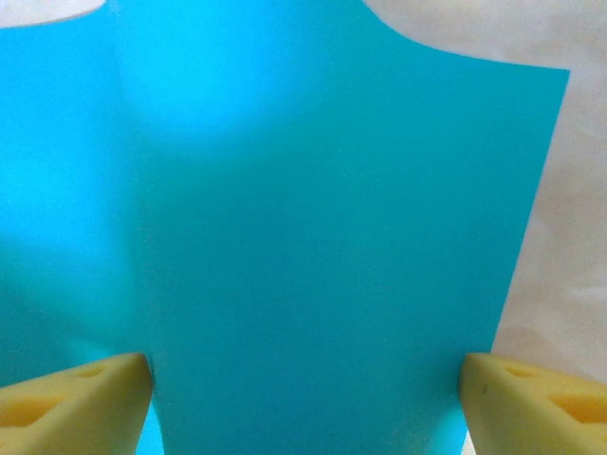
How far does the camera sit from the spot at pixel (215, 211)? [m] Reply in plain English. From the lens, the spot at pixel (215, 211) is about 0.095 metres away.
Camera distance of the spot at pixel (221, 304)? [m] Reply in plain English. The distance between the lens and the spot at pixel (221, 304) is 0.100 metres.
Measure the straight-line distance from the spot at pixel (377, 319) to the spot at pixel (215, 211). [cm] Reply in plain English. The direct distance between the spot at pixel (377, 319) and the spot at pixel (215, 211) works out to 4.9 centimetres.
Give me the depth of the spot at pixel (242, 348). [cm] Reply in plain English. Relative to the camera, the spot at pixel (242, 348) sits at a depth of 10.1 centimetres.
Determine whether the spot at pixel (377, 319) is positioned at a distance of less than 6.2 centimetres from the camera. No
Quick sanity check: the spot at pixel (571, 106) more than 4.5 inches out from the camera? No
